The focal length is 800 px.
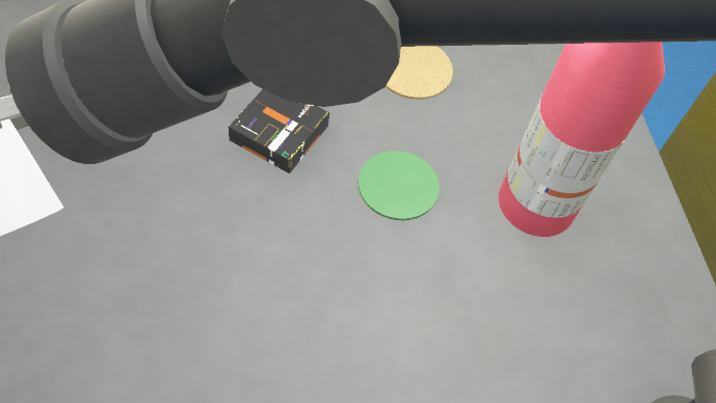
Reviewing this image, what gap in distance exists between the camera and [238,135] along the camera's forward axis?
2.829 feet

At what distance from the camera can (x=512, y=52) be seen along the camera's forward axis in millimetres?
999

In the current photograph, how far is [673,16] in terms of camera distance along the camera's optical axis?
288mm

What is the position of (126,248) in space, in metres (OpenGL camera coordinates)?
(-0.228, -0.047, -0.797)

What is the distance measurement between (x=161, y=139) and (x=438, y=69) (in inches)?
13.17

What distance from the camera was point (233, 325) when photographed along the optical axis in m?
0.77

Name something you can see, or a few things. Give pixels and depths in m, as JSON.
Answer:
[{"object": "coaster", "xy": [398, 185], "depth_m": 0.867}, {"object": "bottle", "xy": [578, 131], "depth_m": 0.707}, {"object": "box", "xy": [279, 129], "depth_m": 0.864}]

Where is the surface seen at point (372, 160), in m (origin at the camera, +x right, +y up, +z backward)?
(0.016, 0.045, -0.881)

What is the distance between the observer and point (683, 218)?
0.89 m

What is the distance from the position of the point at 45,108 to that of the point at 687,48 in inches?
83.05

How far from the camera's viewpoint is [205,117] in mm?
894

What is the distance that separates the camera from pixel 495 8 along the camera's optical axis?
30.3cm

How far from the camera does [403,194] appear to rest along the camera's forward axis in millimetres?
861

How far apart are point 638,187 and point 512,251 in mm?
184
